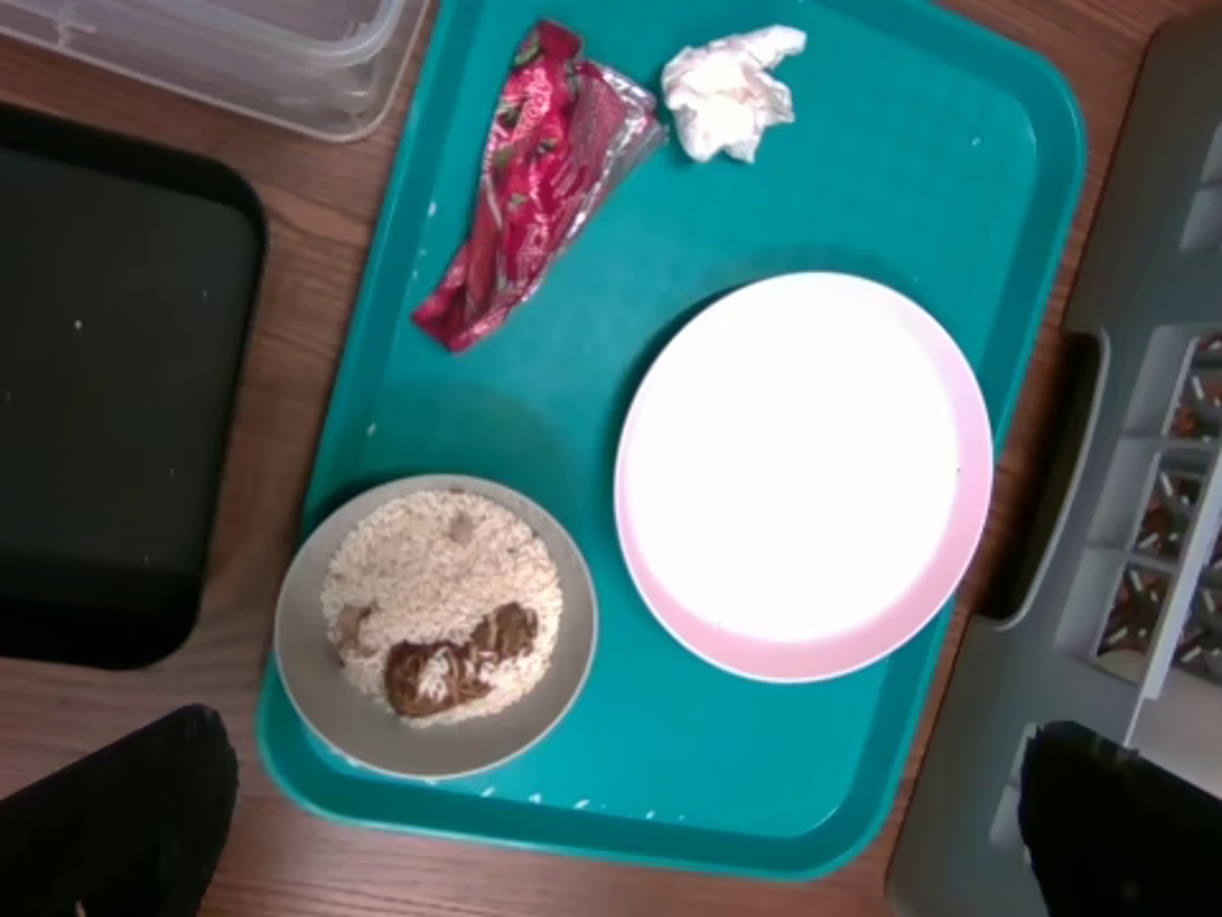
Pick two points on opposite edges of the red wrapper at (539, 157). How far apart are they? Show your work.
Actual size: about 12.5 cm
Edges: (413, 318), (608, 70)
Size in pixels = sqrt((608 - 413)^2 + (318 - 70)^2) = 315 px
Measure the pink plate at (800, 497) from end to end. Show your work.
Actual size: about 18.8 cm
Edges: (711, 662), (895, 292)
Size in pixels = sqrt((895 - 711)^2 + (662 - 292)^2) = 413 px
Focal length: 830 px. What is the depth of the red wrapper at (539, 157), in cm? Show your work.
Depth = focal length * actual size / size in pixels = 830 * 12.5 / 315 = 32.9 cm
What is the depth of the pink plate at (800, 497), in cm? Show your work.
Depth = focal length * actual size / size in pixels = 830 * 18.8 / 413 = 37.8 cm
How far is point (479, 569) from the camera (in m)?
0.342
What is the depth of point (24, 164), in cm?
30.1
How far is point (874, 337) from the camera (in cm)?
38.4
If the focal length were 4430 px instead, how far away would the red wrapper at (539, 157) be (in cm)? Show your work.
Depth = focal length * actual size / size in pixels = 4430 * 12.5 / 315 = 175.8 cm
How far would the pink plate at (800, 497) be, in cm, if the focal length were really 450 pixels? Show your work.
Depth = focal length * actual size / size in pixels = 450 * 18.8 / 413 = 20.5 cm
